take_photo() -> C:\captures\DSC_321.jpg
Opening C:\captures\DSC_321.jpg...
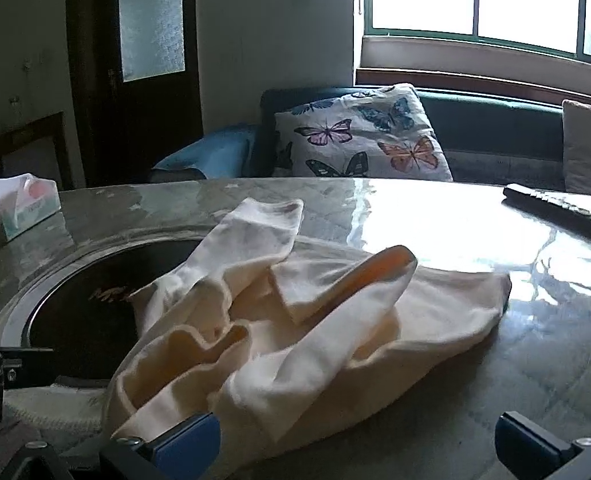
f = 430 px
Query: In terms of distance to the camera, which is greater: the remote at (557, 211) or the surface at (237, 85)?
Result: The surface at (237, 85)
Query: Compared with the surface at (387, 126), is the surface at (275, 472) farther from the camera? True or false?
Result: False
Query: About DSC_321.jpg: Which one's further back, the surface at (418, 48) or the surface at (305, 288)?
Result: The surface at (418, 48)
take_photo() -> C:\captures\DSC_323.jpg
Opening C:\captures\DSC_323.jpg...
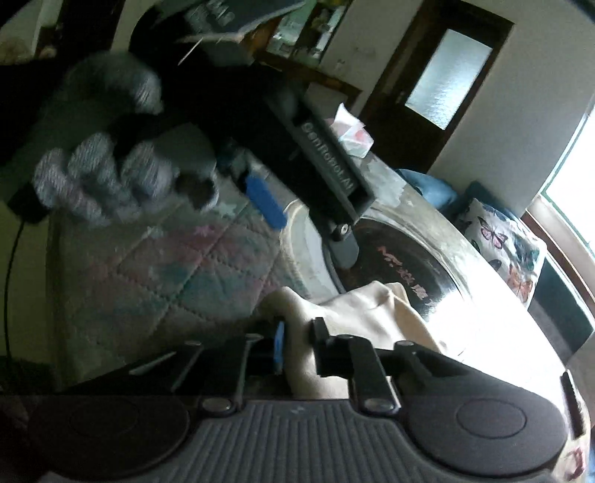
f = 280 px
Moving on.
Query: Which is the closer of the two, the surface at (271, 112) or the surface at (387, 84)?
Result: The surface at (271, 112)
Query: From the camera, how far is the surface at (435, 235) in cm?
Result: 47.2 cm
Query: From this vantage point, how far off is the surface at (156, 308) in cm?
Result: 16.5 cm
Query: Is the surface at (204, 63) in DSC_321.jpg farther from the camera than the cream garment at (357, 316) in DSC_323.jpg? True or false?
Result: True
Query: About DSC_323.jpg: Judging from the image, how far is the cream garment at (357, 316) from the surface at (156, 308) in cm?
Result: 14.5 cm
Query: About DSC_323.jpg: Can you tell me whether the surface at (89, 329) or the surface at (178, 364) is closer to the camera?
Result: The surface at (178, 364)
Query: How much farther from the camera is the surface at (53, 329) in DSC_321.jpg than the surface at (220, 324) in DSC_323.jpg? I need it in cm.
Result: 15.7 cm
